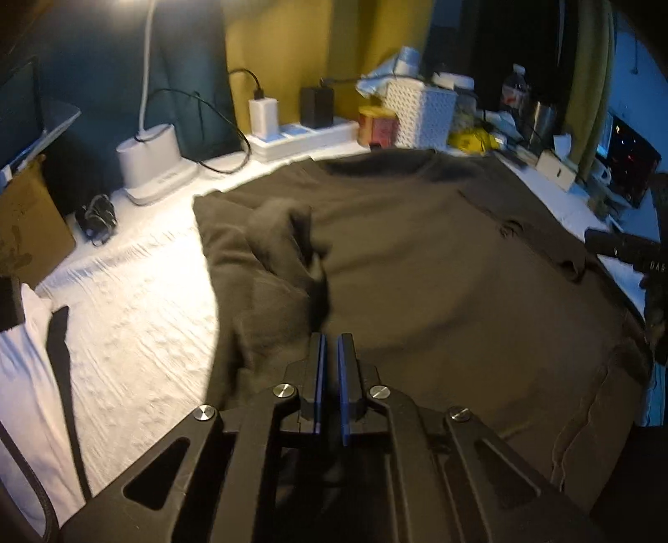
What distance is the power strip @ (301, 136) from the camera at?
12.8 in
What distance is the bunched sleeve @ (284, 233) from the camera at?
6.4 in
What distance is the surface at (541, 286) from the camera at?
7.4 in
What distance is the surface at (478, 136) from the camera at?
14.2 in
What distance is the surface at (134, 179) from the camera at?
9.8 in
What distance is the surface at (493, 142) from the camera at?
15.2 in
